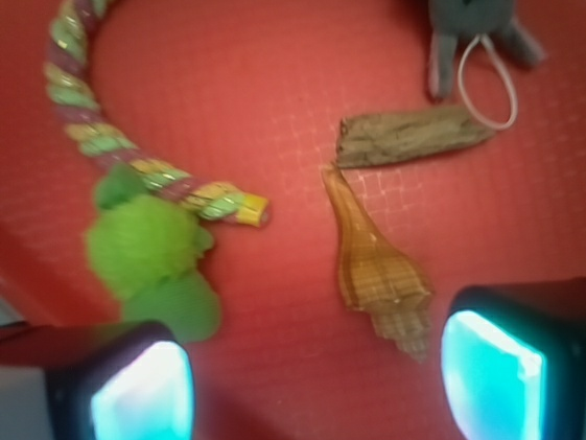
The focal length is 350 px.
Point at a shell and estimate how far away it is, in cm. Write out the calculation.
Location: (374, 269)
Opposite edges: (340, 290), (394, 247)
Apparent size = √((394 − 340)² + (290 − 247)²) = 69 px
Actual size ≈ 2.7 cm
Depth = focal length × actual size / apparent size = 350 × 2.7 / 69 = 13.7 cm
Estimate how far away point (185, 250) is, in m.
0.129
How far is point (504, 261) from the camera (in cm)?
15.0
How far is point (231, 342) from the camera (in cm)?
15.3
